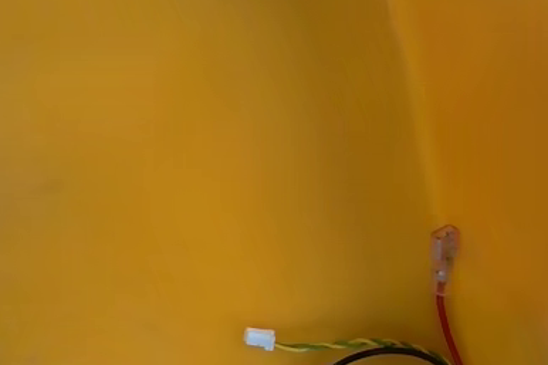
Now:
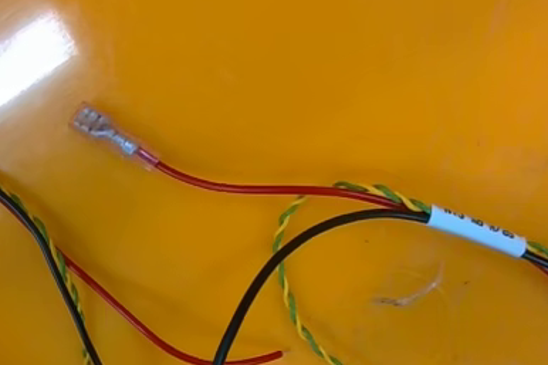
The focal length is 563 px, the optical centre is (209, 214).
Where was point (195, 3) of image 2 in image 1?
out of view
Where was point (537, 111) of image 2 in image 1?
[48, 144]
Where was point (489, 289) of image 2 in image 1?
[10, 286]
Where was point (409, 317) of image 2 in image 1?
out of view
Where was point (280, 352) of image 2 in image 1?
out of view
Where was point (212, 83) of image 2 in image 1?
out of view
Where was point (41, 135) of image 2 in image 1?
out of view
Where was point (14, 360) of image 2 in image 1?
out of view
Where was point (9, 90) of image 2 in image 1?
out of view
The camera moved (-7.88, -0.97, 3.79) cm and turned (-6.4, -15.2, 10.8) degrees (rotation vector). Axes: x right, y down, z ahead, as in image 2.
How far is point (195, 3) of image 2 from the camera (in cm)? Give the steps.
In image 1: out of view, so can't triangulate
Depth by eye ≈ 12.5 cm
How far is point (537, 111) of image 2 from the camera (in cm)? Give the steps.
In image 1: (48, 144)
Lens distortion: small
Corrected for the turn = (48, 144) rotated by (6.4, 15.2, -10.8) degrees = (184, 100)
Disparity in x = 184 − 537 = -353 px
Pixels from centre = 184 − 209 = -25 px
Depth = (focal length × move right − pixels from centre × move ahead) ÷ disparity = (563 × (-7.88) − (-25) × 3.79) ÷ (-353) = (-4436.44 − (-94.75)) ÷ (-353) = -4341.69 ÷ (-353) = 12.3 cm
